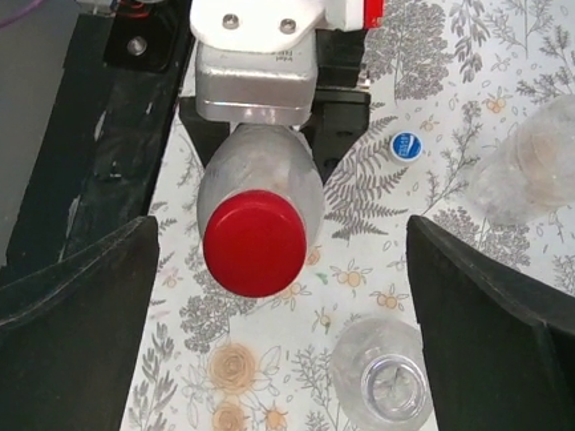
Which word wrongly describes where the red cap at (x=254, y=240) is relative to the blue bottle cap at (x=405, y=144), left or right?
right
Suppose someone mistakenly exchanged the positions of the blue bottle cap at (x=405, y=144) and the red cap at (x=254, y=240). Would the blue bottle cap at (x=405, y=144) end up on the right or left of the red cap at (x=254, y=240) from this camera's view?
left
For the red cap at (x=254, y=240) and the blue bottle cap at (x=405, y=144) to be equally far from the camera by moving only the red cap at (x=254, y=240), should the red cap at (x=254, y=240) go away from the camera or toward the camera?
away from the camera
